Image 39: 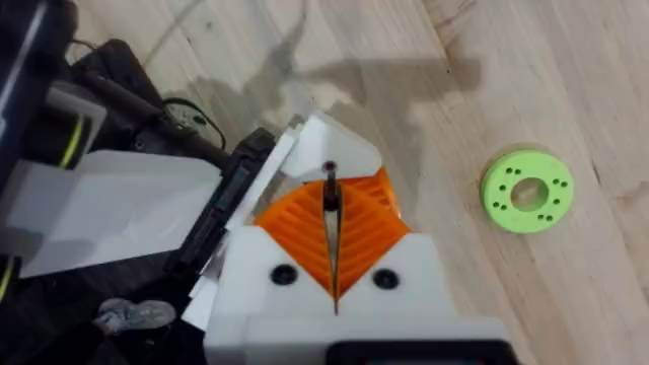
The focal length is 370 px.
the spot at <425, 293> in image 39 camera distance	3.6 inches.
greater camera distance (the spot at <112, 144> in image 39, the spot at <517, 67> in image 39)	The spot at <517, 67> in image 39.
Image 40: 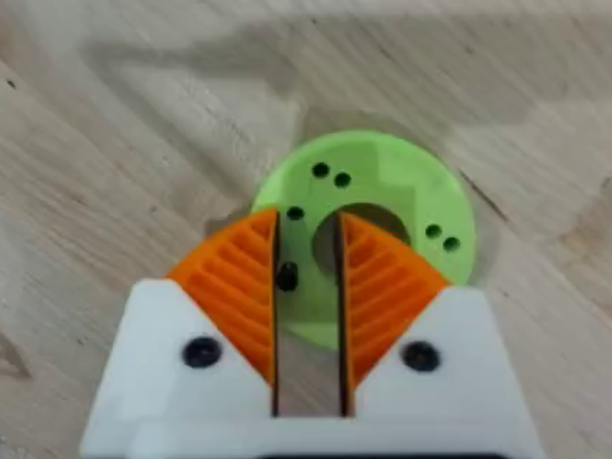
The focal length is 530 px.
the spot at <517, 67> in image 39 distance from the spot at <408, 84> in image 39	4.3 inches.
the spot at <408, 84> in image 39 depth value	15.0 inches.
